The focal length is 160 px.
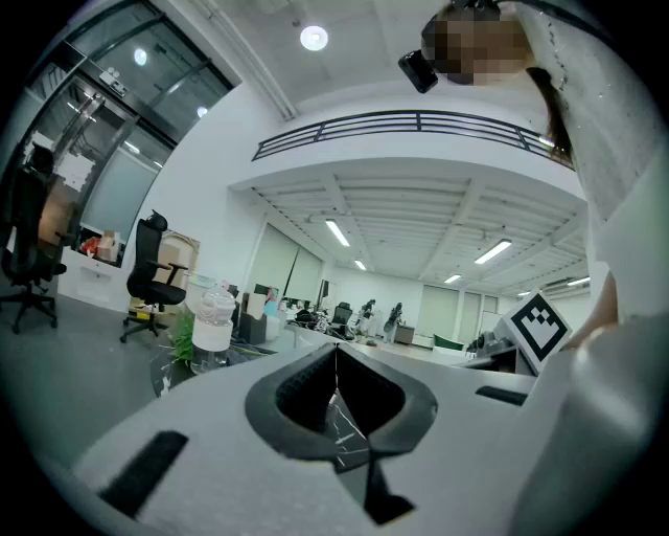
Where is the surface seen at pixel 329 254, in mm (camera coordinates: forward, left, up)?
(5718, 188, 464)

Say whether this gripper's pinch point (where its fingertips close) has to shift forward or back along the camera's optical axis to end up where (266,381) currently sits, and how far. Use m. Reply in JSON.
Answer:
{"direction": "back", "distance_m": 0.051}

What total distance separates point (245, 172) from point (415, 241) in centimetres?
358.6

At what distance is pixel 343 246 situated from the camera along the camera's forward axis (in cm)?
477.6

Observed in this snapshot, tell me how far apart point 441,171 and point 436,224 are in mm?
1423

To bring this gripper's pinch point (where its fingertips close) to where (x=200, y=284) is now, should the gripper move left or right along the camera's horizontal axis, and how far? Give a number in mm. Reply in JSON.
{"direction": "left", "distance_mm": 358}

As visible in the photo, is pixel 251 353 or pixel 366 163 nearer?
pixel 251 353

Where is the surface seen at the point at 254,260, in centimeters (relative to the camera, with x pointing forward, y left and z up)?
(329.9, 179.8, 16.7)

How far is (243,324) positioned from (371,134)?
2104 millimetres

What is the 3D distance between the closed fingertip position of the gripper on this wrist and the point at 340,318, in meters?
3.852

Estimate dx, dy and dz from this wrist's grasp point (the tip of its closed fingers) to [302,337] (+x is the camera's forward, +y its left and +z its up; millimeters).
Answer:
(569, 156, -268)

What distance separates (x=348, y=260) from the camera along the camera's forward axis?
5.635 m

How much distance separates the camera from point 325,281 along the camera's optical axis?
5635mm

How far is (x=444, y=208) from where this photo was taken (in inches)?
79.34

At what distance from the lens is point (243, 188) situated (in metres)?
2.388

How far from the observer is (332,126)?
6.482ft

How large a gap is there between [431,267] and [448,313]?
2.514 m

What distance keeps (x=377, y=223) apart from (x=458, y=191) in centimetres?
158.7

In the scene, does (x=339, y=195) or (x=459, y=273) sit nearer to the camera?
(x=339, y=195)

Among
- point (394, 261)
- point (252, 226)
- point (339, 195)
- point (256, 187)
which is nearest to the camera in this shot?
point (339, 195)

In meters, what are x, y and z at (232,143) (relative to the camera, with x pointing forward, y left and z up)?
(2.080, 1.823, 2.206)

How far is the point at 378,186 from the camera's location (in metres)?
2.067

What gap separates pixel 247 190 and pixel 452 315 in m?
7.360

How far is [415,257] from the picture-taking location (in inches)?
157.39

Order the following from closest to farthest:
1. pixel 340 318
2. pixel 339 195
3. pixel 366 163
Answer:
pixel 366 163
pixel 339 195
pixel 340 318

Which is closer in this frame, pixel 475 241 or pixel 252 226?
pixel 475 241

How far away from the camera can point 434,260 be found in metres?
3.546
